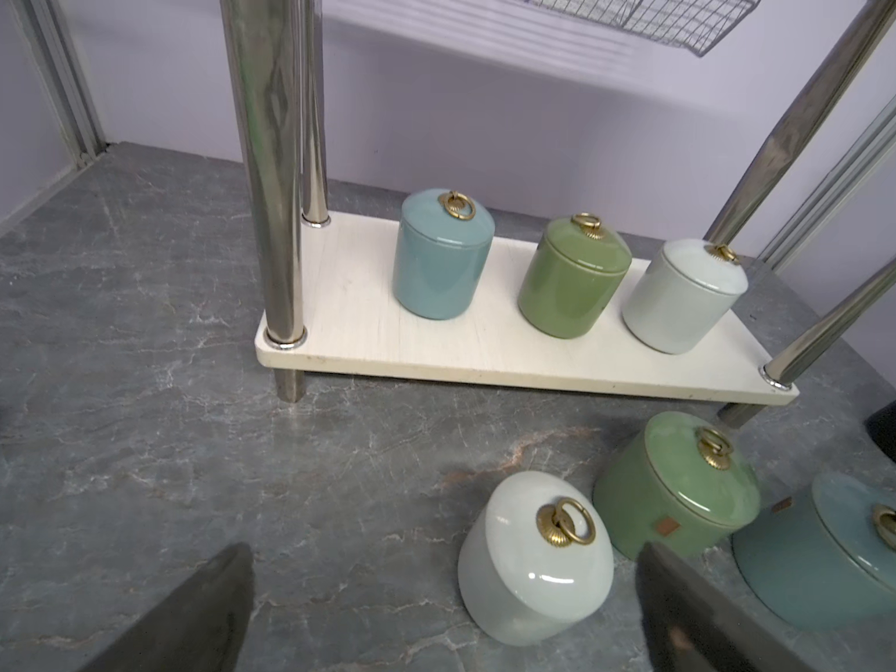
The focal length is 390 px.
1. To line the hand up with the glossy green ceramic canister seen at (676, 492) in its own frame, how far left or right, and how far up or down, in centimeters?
To center the glossy green ceramic canister seen at (676, 492) on the tool axis, the gripper moves 15.4 centimeters to the right and 10.4 centimeters down.
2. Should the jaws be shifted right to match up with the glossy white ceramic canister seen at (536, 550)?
Yep
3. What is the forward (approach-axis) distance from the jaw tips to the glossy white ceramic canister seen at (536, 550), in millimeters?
Estimated 74 millimeters.
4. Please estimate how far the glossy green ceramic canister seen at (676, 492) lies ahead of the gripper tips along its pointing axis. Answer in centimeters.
Roughly 12.0 centimeters ahead of the tips.
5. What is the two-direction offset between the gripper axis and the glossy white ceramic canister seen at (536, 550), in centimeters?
It's 5.3 centimeters to the right and 9.4 centimeters down in the gripper's frame.
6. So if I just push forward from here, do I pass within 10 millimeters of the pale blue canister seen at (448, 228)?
Nope
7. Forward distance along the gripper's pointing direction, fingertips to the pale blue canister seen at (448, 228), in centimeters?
23.3 centimeters from the fingertips.
